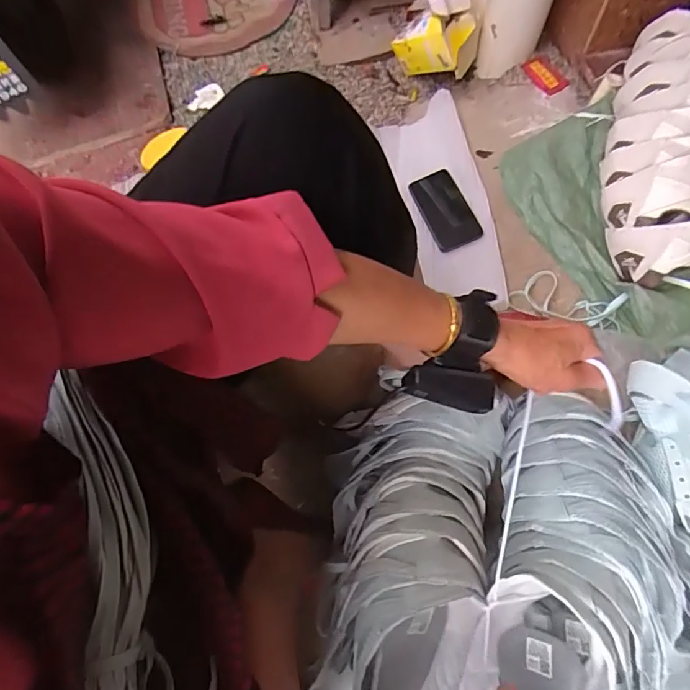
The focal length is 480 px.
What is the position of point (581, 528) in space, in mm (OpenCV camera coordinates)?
(221, 171, 453)

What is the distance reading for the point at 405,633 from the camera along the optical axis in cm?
45.4

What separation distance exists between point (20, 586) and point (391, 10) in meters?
1.169

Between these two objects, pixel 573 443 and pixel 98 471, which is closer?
pixel 98 471

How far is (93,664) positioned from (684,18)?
96.0cm

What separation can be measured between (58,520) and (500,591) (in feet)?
1.236

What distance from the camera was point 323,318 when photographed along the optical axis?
30.9cm

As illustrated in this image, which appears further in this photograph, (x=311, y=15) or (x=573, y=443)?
(x=311, y=15)

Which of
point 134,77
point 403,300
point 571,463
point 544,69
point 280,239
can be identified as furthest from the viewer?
point 134,77

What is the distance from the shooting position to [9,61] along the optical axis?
0.752 metres

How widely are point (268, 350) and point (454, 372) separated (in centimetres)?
16.1

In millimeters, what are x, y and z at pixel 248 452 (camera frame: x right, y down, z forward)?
(-89, 99, 450)

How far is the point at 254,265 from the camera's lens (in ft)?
0.909

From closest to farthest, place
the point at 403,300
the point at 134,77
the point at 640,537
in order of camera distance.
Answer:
the point at 403,300, the point at 640,537, the point at 134,77

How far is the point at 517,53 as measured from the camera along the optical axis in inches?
35.36

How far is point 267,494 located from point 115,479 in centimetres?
24.3

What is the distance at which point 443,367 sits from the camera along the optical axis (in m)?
0.389

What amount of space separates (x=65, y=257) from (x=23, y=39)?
1.049m

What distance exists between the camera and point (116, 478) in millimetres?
316

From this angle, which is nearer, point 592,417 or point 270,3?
point 592,417

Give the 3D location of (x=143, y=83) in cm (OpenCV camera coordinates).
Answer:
(-42.1, -54.7, 99.8)

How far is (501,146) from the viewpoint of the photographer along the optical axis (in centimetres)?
83.0

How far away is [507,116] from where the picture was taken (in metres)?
0.859
